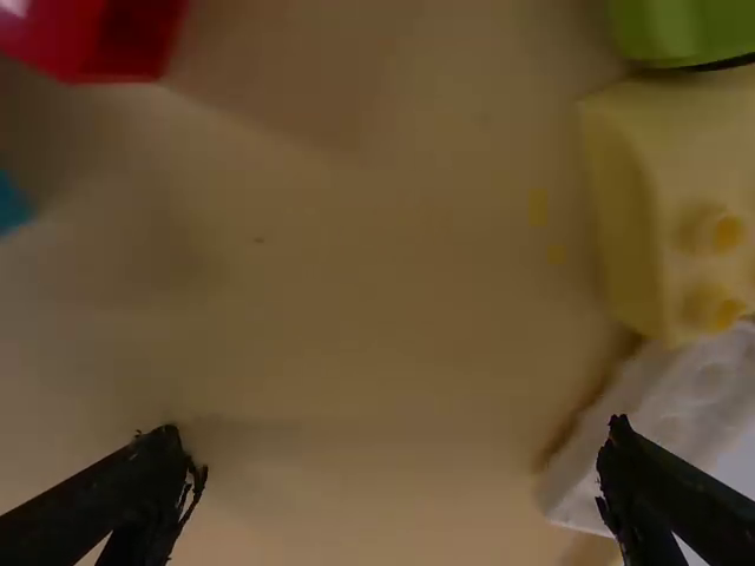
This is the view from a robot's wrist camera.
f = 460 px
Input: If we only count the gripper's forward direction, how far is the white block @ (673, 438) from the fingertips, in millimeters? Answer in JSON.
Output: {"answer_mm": 14}
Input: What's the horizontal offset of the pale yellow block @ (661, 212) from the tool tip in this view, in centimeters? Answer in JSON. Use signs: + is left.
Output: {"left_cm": -4.5}
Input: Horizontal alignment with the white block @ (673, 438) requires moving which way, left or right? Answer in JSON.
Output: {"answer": "right"}
